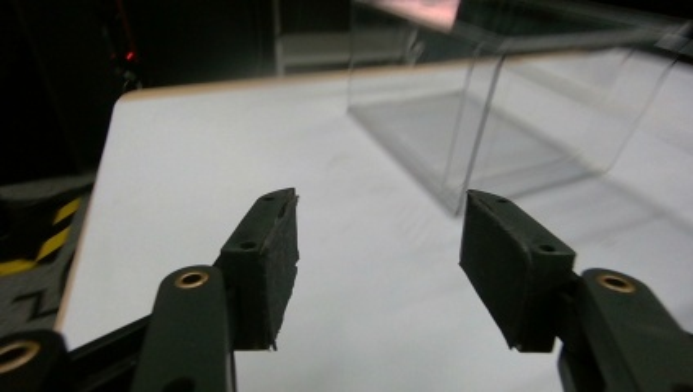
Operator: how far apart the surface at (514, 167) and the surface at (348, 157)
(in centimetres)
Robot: 13.4 centimetres
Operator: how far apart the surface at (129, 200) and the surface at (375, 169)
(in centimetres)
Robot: 18.3 centimetres
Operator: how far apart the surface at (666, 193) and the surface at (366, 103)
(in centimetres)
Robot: 24.9 centimetres
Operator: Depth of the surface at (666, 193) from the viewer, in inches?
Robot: It's roughly 10.4 inches from the lens.
